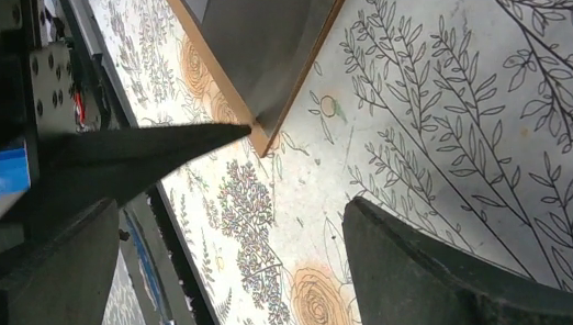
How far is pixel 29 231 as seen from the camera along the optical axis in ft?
0.401

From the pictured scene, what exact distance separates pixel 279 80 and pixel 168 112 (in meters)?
0.134

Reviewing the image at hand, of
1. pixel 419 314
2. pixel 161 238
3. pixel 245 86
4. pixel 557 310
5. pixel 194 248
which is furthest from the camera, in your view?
pixel 161 238

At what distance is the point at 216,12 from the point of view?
22.9cm

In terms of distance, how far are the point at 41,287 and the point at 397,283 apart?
71 millimetres

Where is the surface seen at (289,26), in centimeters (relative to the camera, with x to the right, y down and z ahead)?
(0.1, -5.3, 18.5)

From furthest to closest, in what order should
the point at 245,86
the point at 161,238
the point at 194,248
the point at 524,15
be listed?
the point at 161,238, the point at 194,248, the point at 245,86, the point at 524,15

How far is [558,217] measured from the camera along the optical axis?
0.389 feet

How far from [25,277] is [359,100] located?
11.7cm

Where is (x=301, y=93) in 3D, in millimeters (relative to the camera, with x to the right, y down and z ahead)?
(5, -27, 190)

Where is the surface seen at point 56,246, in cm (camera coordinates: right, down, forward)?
(-4.9, 1.8, 9.6)

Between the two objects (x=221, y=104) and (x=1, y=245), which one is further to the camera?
(x=221, y=104)

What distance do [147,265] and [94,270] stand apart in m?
0.296

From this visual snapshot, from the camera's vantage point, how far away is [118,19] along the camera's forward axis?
365 mm

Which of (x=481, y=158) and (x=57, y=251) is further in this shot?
(x=481, y=158)

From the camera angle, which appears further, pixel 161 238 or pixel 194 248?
pixel 161 238

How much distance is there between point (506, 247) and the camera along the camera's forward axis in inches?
5.14

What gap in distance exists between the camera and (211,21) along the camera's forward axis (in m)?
0.235

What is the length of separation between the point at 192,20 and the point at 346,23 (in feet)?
0.391

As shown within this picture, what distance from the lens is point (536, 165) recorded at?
12.1 centimetres

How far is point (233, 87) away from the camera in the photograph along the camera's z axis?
0.230 m

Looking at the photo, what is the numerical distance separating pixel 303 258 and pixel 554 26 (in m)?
0.131

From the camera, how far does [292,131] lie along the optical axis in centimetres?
19.9
